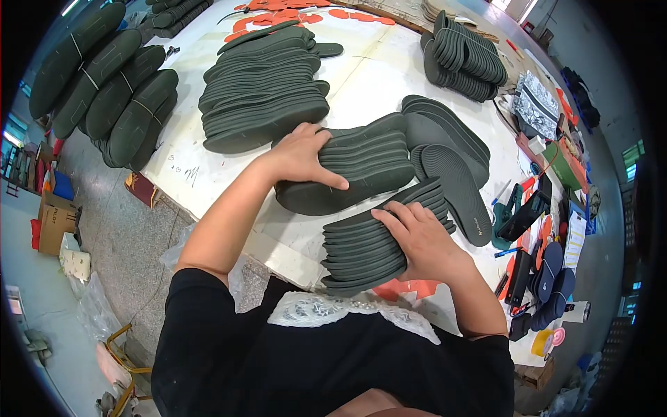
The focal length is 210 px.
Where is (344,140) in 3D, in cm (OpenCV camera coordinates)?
(3.6, -12.2, 37.1)

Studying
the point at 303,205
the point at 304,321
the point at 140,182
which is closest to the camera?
the point at 304,321

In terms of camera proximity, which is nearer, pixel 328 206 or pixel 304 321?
pixel 304 321

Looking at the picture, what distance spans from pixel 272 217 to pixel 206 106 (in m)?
0.28

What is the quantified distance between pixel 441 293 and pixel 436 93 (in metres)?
0.54

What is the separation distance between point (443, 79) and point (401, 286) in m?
0.57

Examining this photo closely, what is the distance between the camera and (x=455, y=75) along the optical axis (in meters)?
0.45

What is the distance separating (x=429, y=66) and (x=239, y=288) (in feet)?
4.15

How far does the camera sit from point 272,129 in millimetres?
378

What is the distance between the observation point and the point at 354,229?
32.3 centimetres

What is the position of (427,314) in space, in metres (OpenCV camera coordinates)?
(0.220, 0.226, 0.378)

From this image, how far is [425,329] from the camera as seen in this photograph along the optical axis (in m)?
0.25

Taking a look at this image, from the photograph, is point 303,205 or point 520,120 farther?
point 520,120

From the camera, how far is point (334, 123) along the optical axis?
0.46 meters

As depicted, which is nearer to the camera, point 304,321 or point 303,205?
point 304,321

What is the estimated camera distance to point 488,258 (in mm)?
410

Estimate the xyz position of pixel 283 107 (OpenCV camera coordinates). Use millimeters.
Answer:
(-78, -193, 373)

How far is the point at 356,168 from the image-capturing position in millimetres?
357

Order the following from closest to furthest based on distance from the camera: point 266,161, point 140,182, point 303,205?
1. point 266,161
2. point 303,205
3. point 140,182

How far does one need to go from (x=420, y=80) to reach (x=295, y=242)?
1.907 ft

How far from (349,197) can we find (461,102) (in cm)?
50.9

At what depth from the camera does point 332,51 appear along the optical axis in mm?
498

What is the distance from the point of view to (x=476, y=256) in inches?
16.32
